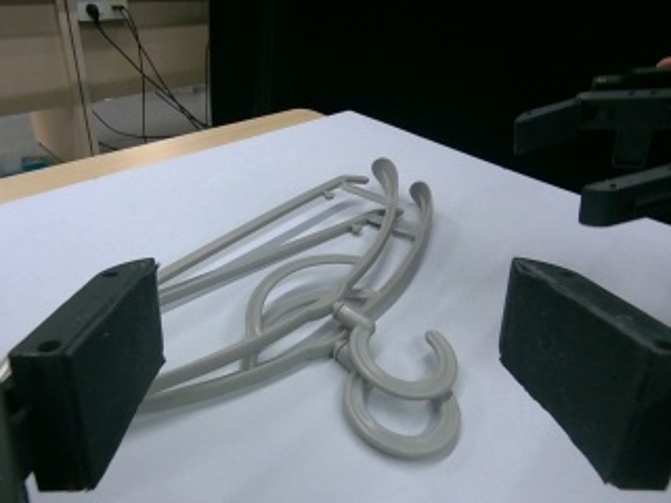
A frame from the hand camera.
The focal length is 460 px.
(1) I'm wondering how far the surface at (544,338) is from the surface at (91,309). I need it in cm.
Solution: 8.4 cm.
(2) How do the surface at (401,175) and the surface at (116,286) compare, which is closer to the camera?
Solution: The surface at (116,286).
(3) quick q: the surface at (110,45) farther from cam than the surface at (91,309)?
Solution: Yes.
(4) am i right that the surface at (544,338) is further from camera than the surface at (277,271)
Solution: No.
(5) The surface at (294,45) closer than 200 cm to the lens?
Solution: Yes.
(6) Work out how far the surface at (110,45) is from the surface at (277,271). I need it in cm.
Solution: 154.6 cm.
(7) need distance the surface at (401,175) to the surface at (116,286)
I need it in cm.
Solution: 47.2 cm.
